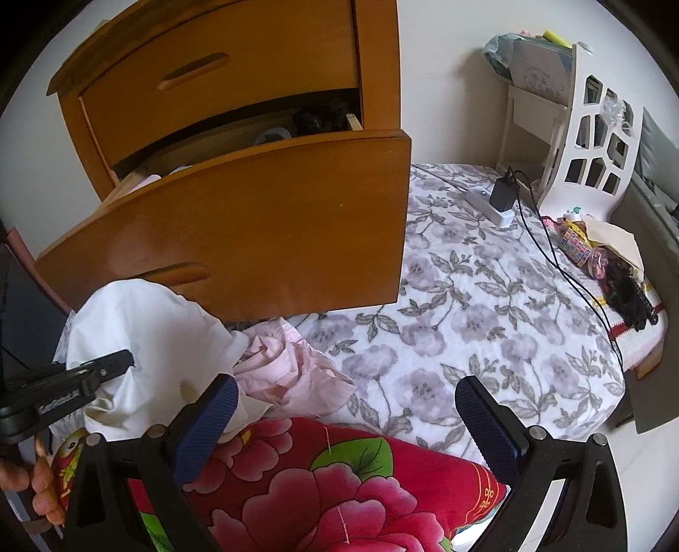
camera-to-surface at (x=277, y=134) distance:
28.6cm.
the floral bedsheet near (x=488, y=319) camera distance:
34.9cm.
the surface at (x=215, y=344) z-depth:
20.5cm.
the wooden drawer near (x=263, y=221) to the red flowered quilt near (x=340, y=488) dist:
16.0cm.
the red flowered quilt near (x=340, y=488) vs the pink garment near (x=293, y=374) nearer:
The red flowered quilt.
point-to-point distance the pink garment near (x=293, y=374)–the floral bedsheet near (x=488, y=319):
29.5cm.
